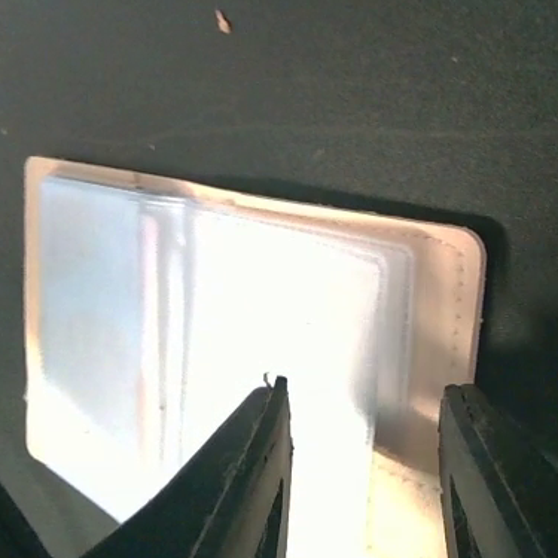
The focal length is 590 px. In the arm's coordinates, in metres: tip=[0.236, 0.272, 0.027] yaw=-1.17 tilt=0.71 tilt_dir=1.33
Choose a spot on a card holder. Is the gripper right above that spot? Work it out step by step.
Card holder: pixel (173, 292)
Going straight down, the gripper lands at: (416, 385)
Error right in the image ≈ -0.069 m
Error up in the image ≈ 0.011 m
Image right, in the arm's axes = (cos(yaw), sin(yaw)) = (cos(-1.17), sin(-1.17)) = (0.390, -0.921)
Image up, in the arm's axes = (-sin(yaw), cos(yaw)) = (0.921, 0.390)
Move = error right × image right + error up × image up = -0.069 × (0.390, -0.921) + 0.011 × (0.921, 0.390) = (-0.017, 0.068) m
New position = tip + move = (0.236, 0.272) + (-0.017, 0.068) = (0.219, 0.340) m
Length of the move = √((-0.017)² + 0.068²) = 0.070 m
Lined up (within 0.02 m)? 0.070 ≥ 0.02, so no
